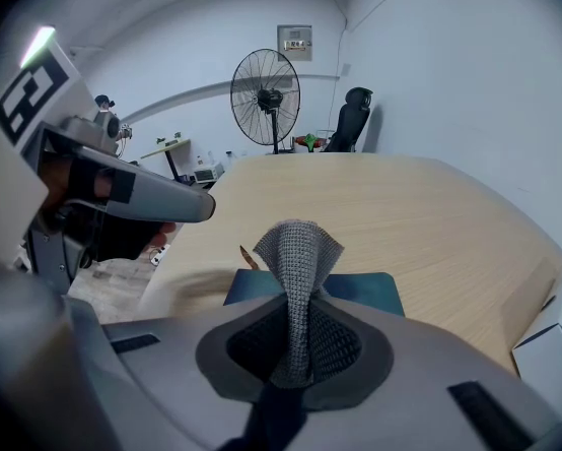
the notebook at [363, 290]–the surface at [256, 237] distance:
14.4cm
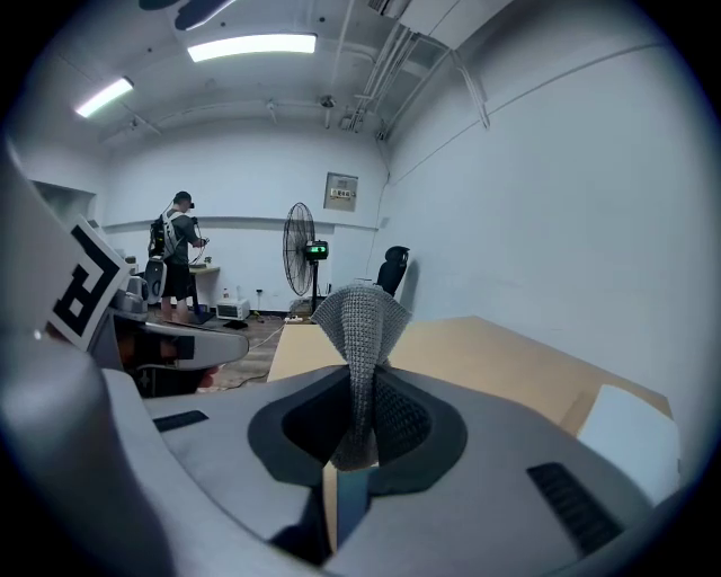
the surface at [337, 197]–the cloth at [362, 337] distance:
256.5cm
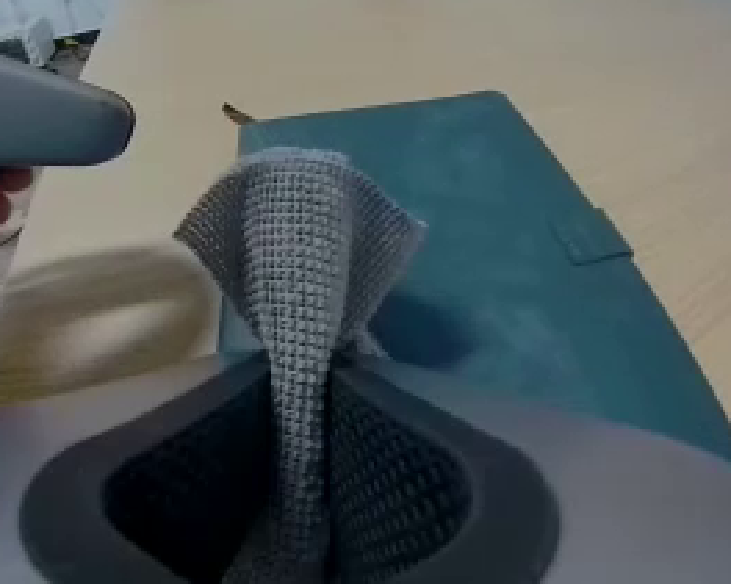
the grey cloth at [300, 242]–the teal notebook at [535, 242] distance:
9.3cm
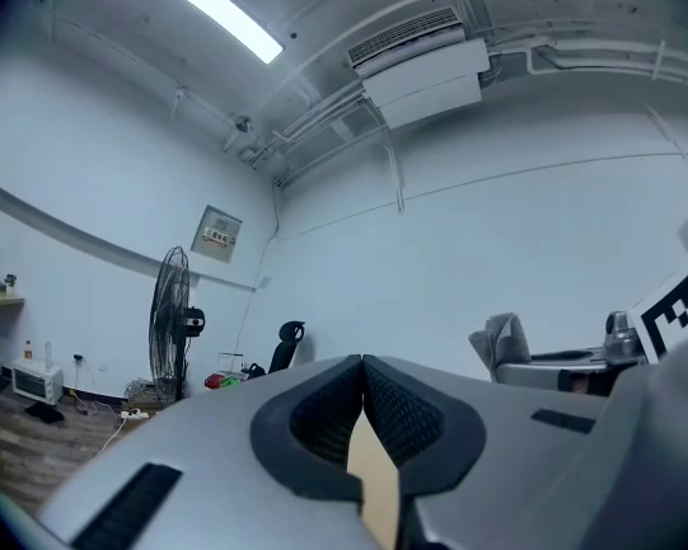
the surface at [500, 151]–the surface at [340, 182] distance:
155.8cm
